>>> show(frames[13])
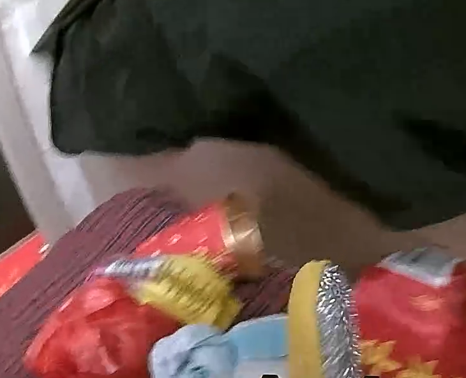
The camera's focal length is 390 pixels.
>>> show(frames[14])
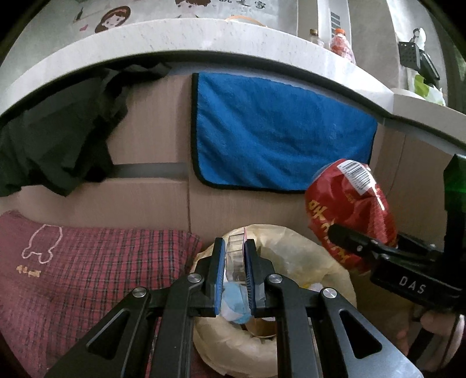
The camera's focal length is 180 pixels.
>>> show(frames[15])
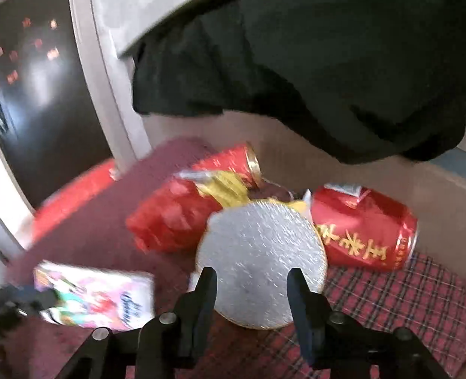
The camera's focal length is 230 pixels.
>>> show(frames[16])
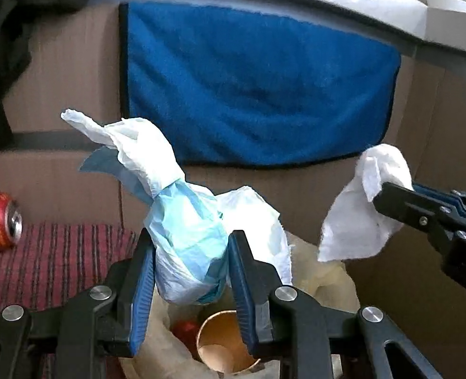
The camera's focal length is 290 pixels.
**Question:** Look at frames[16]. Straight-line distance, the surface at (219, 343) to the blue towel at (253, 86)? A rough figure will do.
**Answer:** 26 centimeters

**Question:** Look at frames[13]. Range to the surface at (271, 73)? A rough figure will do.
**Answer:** 15 centimeters

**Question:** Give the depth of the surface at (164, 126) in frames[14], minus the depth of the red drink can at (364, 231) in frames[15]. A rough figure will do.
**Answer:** 4 centimeters

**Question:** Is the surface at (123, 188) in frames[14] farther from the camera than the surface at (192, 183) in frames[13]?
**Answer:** No

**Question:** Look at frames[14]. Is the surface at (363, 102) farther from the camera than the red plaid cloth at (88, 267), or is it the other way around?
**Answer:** The surface at (363, 102)

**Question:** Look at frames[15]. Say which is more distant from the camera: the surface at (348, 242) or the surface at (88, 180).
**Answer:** The surface at (88, 180)

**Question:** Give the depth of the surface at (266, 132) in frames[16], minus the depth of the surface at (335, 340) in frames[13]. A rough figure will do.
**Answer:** 22 centimeters

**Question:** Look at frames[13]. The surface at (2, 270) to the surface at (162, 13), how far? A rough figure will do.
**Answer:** 195 centimeters

